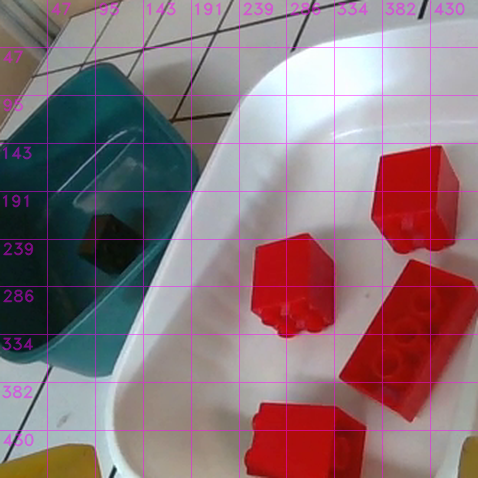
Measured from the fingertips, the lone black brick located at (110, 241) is 0.318m away.
